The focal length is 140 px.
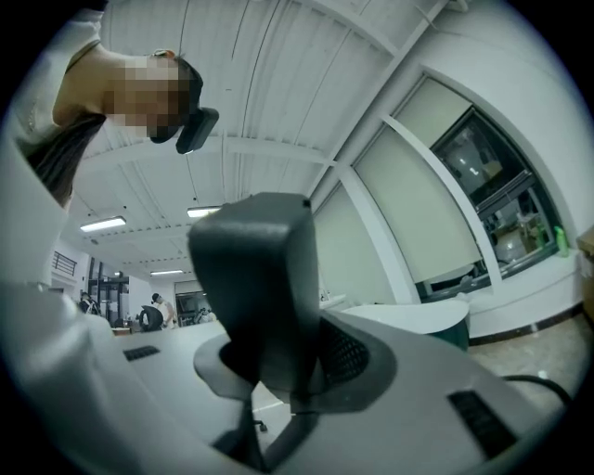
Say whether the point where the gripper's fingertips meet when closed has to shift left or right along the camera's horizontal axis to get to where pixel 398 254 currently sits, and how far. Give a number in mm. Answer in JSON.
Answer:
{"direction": "right", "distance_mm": 1141}

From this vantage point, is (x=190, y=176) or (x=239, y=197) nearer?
(x=190, y=176)

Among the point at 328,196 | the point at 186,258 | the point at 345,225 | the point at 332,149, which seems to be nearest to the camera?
the point at 332,149

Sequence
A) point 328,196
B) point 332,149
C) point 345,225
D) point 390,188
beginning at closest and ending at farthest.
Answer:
point 390,188 < point 332,149 < point 345,225 < point 328,196

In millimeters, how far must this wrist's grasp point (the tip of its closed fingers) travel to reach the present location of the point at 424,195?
1722

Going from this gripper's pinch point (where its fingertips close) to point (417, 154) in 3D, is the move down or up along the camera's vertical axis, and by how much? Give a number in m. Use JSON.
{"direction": "up", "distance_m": 0.956}

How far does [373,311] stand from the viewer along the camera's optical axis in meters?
1.41

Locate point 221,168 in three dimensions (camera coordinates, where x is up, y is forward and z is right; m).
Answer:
(1.008, 1.723, -1.094)

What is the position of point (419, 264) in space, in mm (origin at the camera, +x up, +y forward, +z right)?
(-280, 1224, 1321)

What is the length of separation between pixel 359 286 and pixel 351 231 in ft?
2.81

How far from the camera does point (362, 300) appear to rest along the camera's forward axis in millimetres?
1938

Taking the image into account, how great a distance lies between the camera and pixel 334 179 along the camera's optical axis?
2.16 meters

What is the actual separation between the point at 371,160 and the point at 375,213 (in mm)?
755

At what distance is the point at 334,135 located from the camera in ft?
5.51

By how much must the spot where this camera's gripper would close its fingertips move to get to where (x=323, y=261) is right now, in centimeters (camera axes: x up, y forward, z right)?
(-40.0, 270.0, 52.3)

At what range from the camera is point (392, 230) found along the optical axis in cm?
151.0

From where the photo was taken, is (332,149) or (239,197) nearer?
(332,149)

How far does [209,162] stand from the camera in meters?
1.58

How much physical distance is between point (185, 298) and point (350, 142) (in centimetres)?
587.1

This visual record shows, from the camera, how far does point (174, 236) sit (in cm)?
240.8

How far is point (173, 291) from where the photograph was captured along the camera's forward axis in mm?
3537

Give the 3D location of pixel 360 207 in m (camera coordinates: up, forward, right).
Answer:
(0.417, 1.724, 0.819)

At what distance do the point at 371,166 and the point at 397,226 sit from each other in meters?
0.88

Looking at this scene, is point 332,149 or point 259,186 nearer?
point 332,149

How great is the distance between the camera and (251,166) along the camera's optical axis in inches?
73.87

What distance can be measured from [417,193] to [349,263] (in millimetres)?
1389

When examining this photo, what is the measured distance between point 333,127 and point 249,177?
4.792 ft
